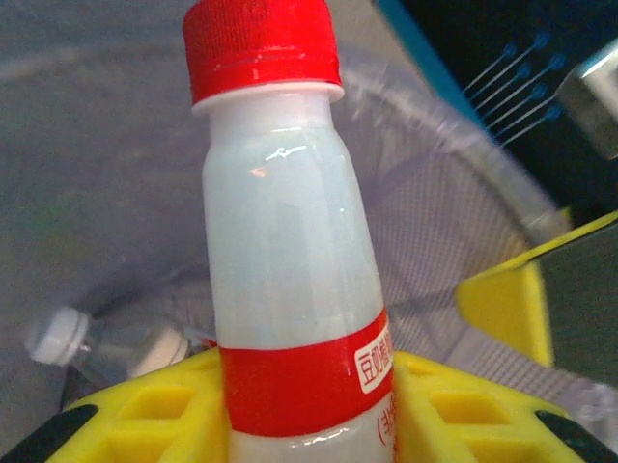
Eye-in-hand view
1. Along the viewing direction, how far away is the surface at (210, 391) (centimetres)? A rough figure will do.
~7 centimetres
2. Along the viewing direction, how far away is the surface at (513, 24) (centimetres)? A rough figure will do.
~52 centimetres
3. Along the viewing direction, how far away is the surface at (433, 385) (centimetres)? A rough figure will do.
~7 centimetres
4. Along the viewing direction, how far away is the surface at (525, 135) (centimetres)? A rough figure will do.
~57 centimetres
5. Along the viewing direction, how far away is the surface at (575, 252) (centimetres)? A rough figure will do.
~12 centimetres
